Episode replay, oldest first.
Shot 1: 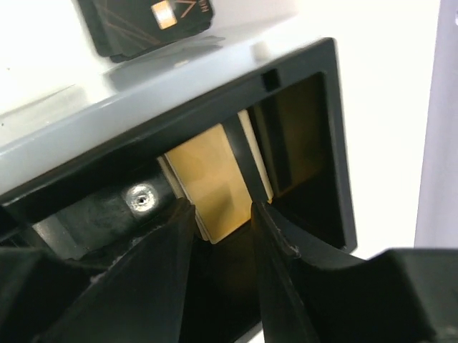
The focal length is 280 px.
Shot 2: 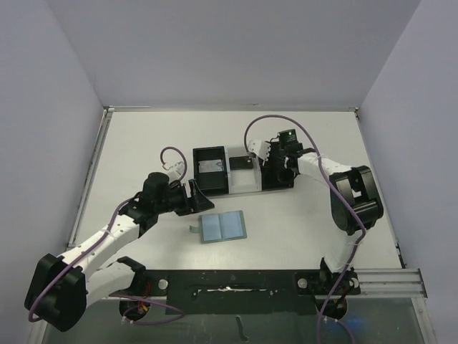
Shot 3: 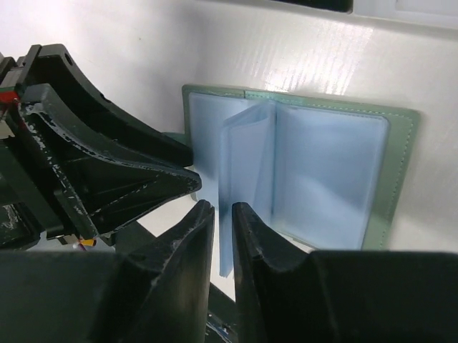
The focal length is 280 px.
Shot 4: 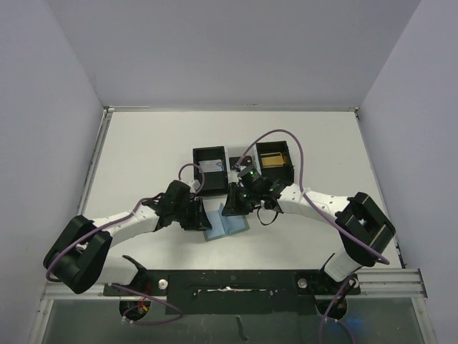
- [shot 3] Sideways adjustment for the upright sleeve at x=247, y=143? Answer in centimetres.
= 1.2 to the right
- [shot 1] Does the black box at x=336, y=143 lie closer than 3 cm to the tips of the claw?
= no
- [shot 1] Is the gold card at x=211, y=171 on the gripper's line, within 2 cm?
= yes
